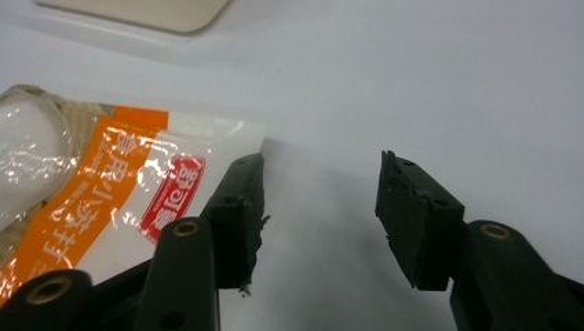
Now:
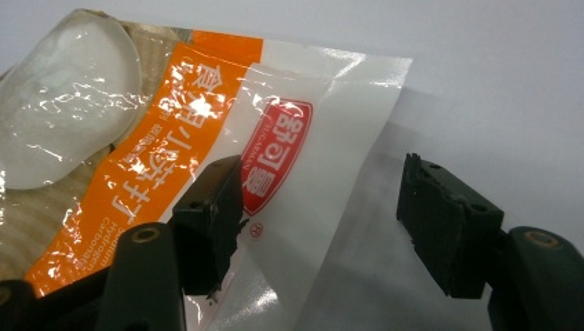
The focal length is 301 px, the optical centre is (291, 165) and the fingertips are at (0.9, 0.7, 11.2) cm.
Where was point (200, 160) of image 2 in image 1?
[119, 207]
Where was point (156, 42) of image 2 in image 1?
[84, 115]
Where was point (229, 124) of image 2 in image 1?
[142, 178]
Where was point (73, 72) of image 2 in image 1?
[10, 142]
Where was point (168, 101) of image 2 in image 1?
[94, 162]
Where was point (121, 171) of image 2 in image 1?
[52, 221]
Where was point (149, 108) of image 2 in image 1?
[78, 168]
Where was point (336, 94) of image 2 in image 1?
[220, 150]
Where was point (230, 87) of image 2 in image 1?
[143, 149]
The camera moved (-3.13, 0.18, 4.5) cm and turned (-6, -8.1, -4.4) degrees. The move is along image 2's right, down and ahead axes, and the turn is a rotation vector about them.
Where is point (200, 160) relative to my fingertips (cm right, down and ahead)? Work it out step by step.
In image 1: (119, 207)
Lens distortion: small
With the camera's turn undone = (119, 207) rotated by (6, 8.1, 4.4) degrees = (171, 163)
Parallax in x = 171 - 200 = -29 px
Pixels from centre = 171 - 291 = -120 px
Depth = (focal length * move right - pixels from centre * move ahead) / parallax = (301 * (-3.13) - (-120) * 4.5) / (-29) = (-942.13 - (-540)) / (-29) = -402.13 / (-29) = 13.9 cm
Right of the camera = (x - centre x) * depth / focal length = (200 - 291) * 13.9 / 301 = -4.2 cm
Down from the camera = (y - centre y) * depth / focal length = (160 - 165) * 13.9 / 301 = -0.2 cm
Offset = (right, down, depth) - fingertips = (-4.2, -0.2, 13.9) - (0.9, 0.7, 11.2) = (-5.1, -0.9, 2.7) cm
Would closing now pinch that exact spot? no
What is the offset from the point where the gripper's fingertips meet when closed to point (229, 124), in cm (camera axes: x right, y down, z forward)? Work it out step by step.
In image 1: (142, 178)
Lens distortion: small
With the camera's turn undone = (142, 178) rotated by (6, 8.1, 4.4) degrees = (192, 137)
Parallax in x = 192 - 229 = -37 px
Pixels from centre = 192 - 291 = -99 px
Depth = (focal length * move right - pixels from centre * move ahead) / parallax = (301 * (-3.13) - (-99) * 4.5) / (-37) = (-942.13 - (-445.5)) / (-37) = -496.63 / (-37) = 13.4 cm
Right of the camera = (x - centre x) * depth / focal length = (229 - 291) * 13.4 / 301 = -2.8 cm
Down from the camera = (y - centre y) * depth / focal length = (124 - 165) * 13.4 / 301 = -1.8 cm
Offset = (right, down, depth) - fingertips = (-2.8, -1.8, 13.4) - (0.9, 0.7, 11.2) = (-3.7, -2.5, 2.2) cm
Would closing now pinch that exact spot? no
